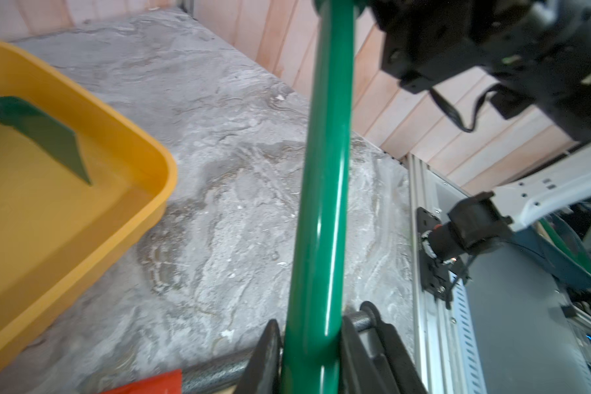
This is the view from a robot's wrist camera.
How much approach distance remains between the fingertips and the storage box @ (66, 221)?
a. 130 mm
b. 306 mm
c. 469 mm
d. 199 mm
a
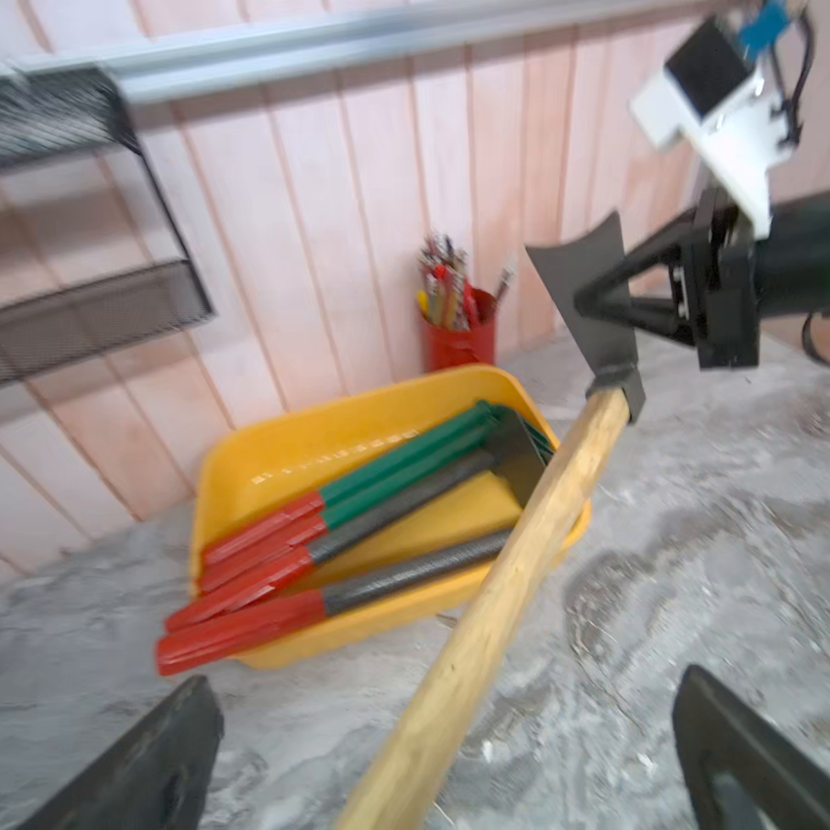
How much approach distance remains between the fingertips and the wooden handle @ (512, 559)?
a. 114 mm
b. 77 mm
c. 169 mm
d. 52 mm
a
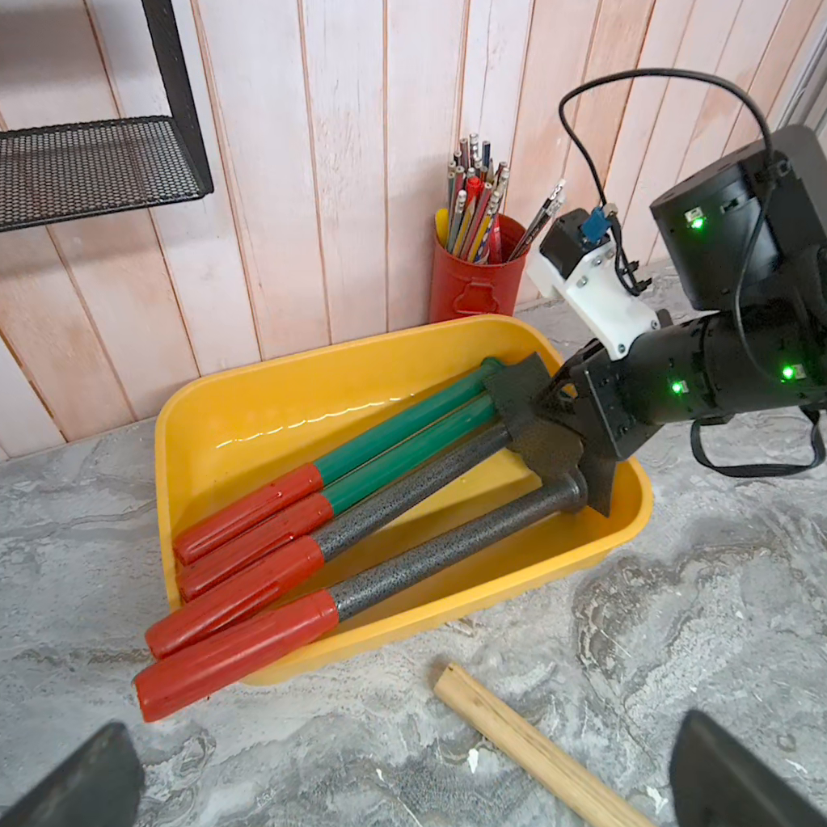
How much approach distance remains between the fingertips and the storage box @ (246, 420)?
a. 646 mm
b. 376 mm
b
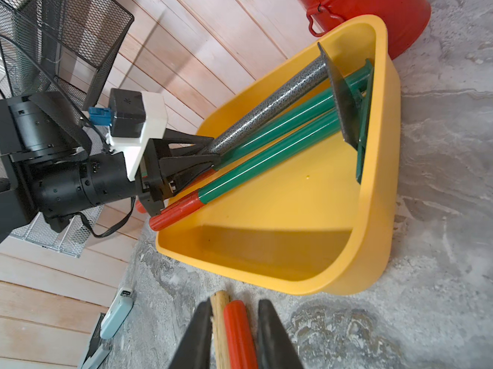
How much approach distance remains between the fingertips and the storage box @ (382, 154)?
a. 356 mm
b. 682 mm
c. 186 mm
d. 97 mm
d
